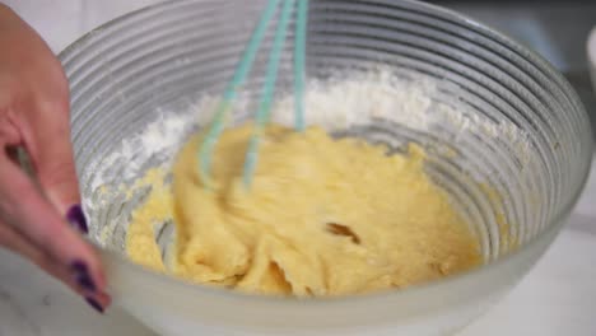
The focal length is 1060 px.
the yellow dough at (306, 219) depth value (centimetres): 51
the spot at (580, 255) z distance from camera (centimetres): 52
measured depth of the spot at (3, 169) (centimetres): 39
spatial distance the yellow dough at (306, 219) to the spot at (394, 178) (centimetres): 6
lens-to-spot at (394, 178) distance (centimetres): 54
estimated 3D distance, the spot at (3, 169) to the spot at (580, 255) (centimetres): 28
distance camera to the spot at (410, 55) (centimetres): 55
